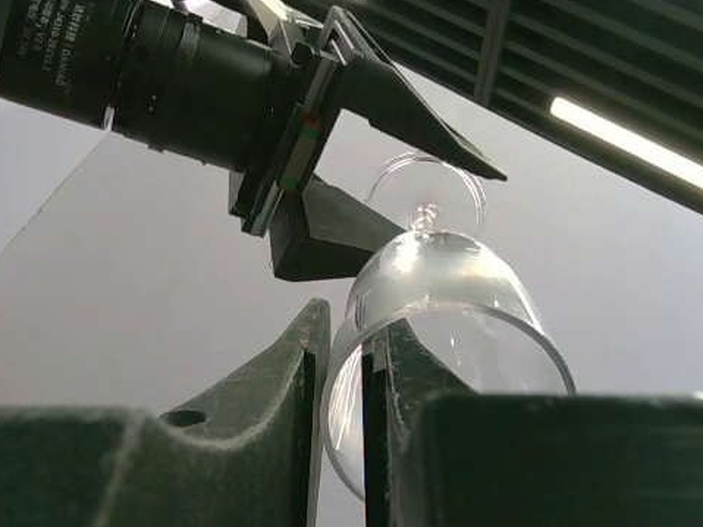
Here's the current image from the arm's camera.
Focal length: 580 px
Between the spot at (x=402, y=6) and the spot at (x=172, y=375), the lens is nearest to the spot at (x=172, y=375).
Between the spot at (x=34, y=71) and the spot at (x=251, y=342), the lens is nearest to the spot at (x=34, y=71).
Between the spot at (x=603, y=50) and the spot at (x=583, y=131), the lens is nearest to the spot at (x=603, y=50).
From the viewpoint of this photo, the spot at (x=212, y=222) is 76.8 cm away.
